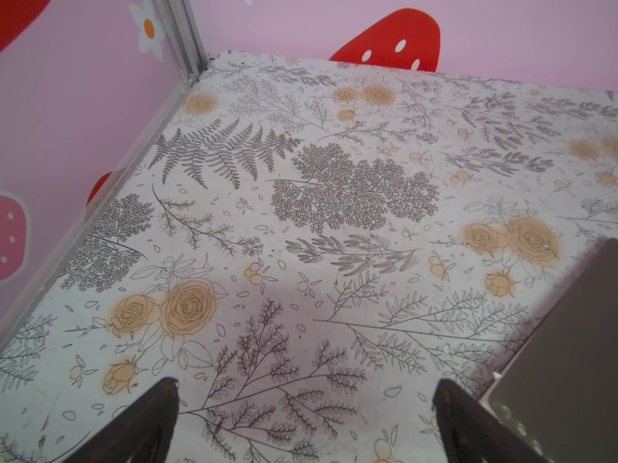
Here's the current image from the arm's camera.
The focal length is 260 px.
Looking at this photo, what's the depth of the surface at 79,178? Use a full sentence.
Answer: Relative to the camera, the surface at 79,178 sits at a depth of 273mm.
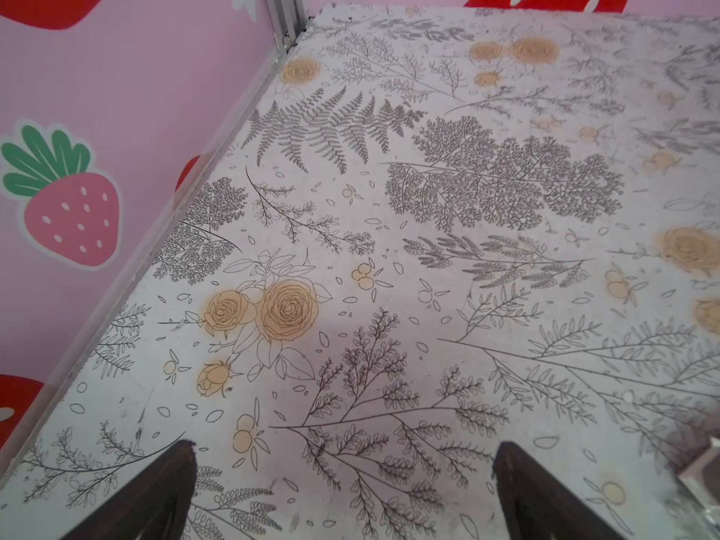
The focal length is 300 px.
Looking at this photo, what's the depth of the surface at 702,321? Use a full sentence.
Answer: Relative to the camera, the surface at 702,321 sits at a depth of 162mm.
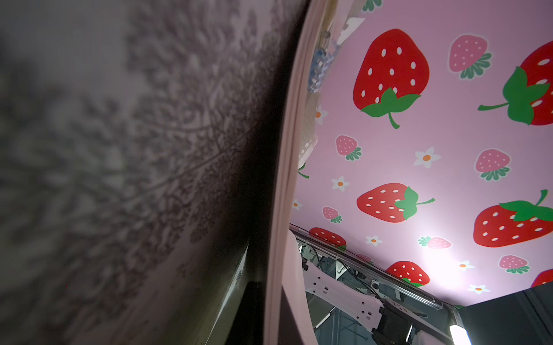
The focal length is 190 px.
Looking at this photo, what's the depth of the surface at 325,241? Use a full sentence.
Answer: Relative to the camera, the surface at 325,241 sits at a depth of 870mm.
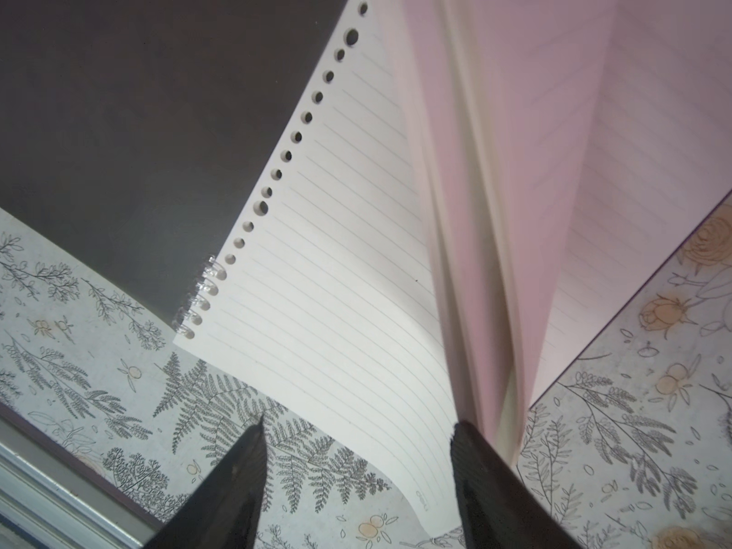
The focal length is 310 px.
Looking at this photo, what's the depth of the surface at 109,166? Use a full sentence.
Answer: Relative to the camera, the surface at 109,166 sits at a depth of 157mm.
